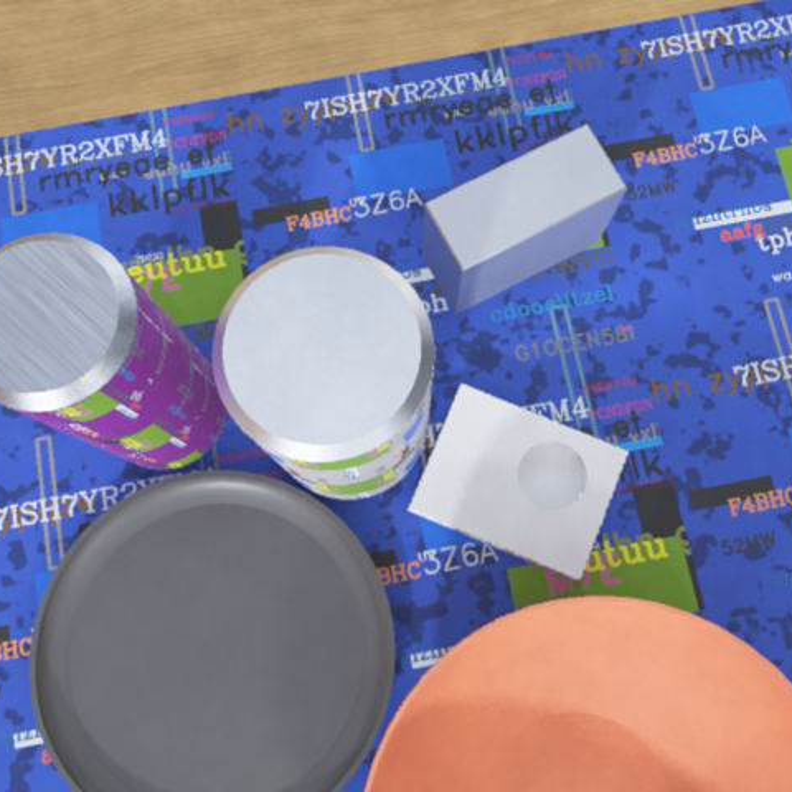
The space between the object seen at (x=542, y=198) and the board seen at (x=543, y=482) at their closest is 3 centimetres.
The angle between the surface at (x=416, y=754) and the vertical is 44°.
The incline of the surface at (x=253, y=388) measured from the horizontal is 0°.
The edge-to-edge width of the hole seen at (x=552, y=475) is 3 centimetres.
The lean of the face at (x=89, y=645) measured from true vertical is 90°.
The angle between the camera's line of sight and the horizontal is 78°.
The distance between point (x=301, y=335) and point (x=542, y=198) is 13 centimetres.
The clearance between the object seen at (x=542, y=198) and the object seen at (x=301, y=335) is 3 centimetres.
